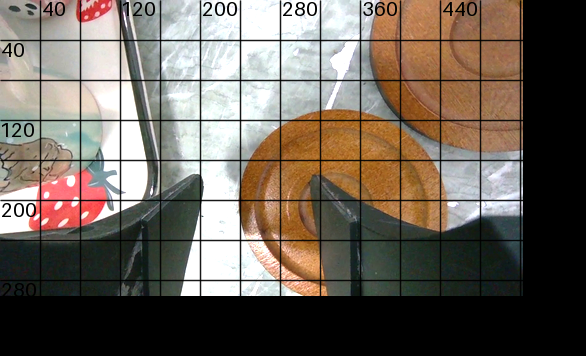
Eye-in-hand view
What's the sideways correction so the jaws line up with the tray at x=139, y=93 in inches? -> 2.8 in to the left
